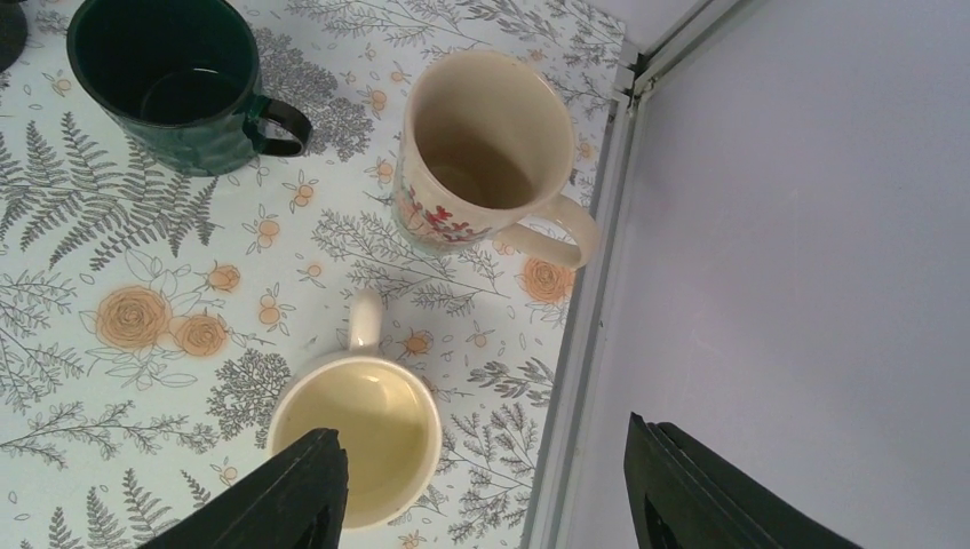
### how much left or right till im lined up with the dark mug handle at (277, 111)
Tell me briefly.
Roughly 5.2 in left.

### Along the gripper's forward direction, how far do the fingertips have left to the dark mug handle at (277, 111)? Tell me briefly.
8.9 in from the fingertips.

### Along the gripper frame's vertical axis, how far is the dark mug handle at (277, 111) from where the gripper points? Answer in a sentence.
Nudge it 1.5 in up.

